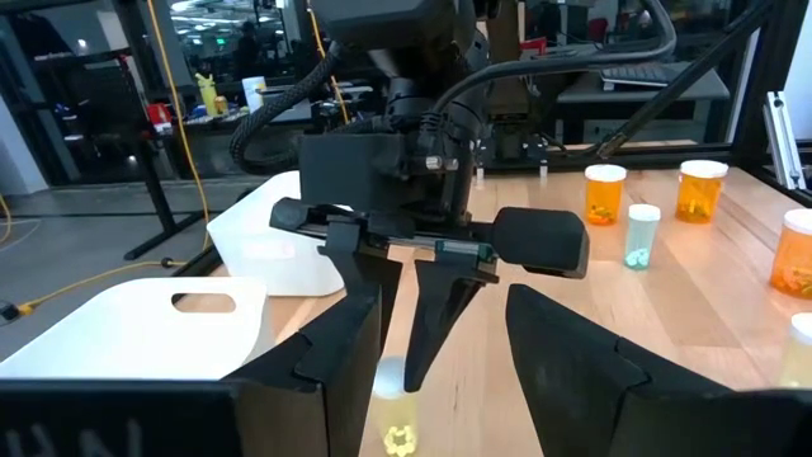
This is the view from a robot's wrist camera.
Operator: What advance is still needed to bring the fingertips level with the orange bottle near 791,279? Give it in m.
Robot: Looks like 0.23 m.
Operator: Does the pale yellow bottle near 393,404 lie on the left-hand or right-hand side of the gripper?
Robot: Should be left.
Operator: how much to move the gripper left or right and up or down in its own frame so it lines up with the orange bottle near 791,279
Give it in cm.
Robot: Aligning the claw with the orange bottle near 791,279 in the gripper's own frame takes 32 cm to the right and 11 cm down.
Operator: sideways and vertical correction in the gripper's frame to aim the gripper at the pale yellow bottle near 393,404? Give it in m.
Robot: It's 0.02 m to the left and 0.13 m down.
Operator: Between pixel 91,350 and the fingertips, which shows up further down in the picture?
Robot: In the picture, pixel 91,350 appears further down.
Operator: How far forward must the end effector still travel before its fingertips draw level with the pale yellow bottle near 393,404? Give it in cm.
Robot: About 10 cm.
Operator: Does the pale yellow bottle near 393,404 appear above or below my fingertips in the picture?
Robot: The pale yellow bottle near 393,404 appears below the fingertips in the picture.
